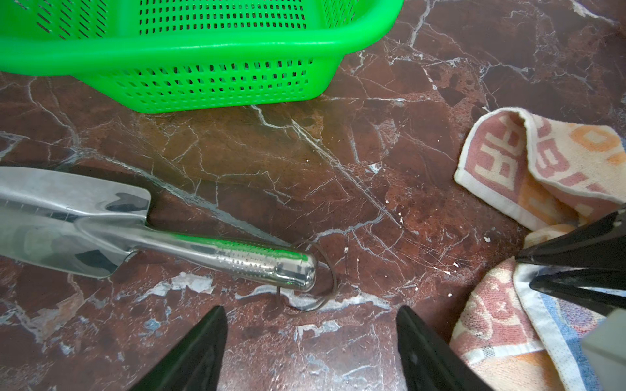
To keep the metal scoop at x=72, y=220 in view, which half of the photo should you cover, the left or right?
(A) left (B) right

B

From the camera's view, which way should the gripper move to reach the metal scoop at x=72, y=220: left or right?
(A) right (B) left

B

